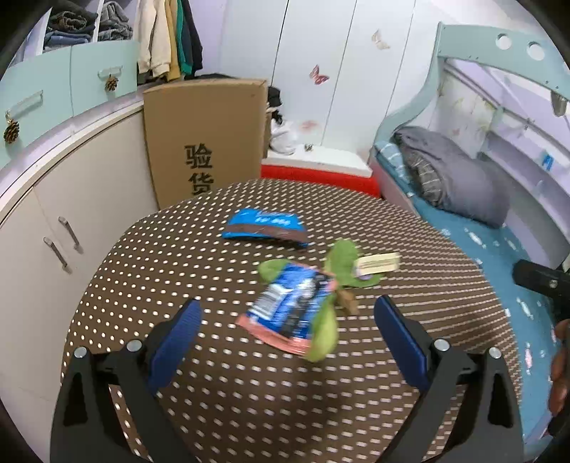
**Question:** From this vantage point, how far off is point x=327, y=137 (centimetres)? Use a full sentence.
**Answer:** Measured from the camera, point x=327, y=137 is 139.8 centimetres away.

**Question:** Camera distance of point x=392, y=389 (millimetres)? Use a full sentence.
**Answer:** The range from the camera to point x=392, y=389 is 140 millimetres.

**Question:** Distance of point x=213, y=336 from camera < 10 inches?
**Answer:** yes

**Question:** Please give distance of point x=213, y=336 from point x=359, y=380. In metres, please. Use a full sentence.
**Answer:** Going straight from point x=213, y=336 to point x=359, y=380 covers 0.128 metres.

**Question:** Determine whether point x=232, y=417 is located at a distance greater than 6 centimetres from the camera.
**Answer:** yes

